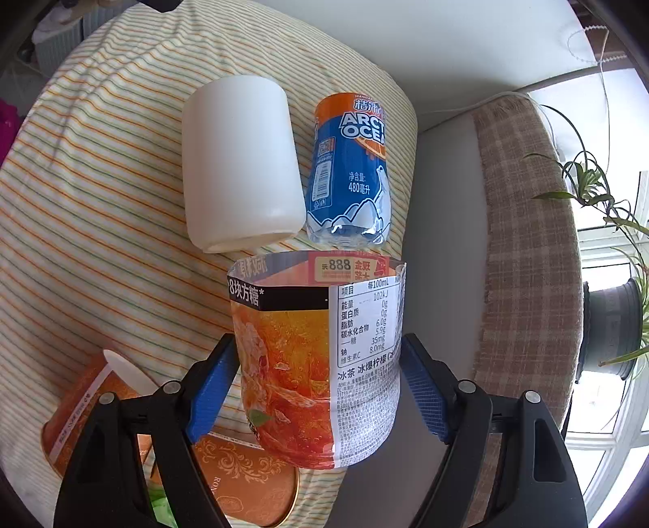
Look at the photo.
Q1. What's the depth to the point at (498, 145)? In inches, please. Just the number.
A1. 10.9

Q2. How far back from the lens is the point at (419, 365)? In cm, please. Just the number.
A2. 8.8

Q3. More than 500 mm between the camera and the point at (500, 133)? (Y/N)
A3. N.

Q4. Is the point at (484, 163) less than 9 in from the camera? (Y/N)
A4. N.

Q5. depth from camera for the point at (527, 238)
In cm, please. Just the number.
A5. 22.2

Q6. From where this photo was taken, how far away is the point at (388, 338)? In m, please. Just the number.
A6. 0.090

